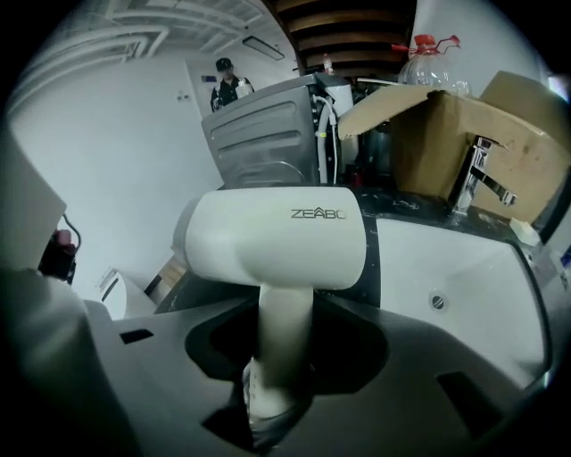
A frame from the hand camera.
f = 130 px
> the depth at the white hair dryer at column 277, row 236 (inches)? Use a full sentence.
In camera coordinates, the white hair dryer at column 277, row 236 has a depth of 3.0 in.
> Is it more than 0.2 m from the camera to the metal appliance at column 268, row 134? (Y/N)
Y
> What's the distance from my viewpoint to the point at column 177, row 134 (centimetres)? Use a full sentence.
The camera is separated from the point at column 177, row 134 by 125.6 cm.
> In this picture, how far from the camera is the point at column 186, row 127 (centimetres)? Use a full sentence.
Relative to the camera, the point at column 186, row 127 sits at a depth of 132.2 cm.
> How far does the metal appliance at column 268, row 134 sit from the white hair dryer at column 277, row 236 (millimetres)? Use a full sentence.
distance from the white hair dryer at column 277, row 236 to the metal appliance at column 268, row 134 is roughly 505 mm
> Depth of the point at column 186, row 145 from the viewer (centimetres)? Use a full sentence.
In camera coordinates, the point at column 186, row 145 has a depth of 141.9 cm.
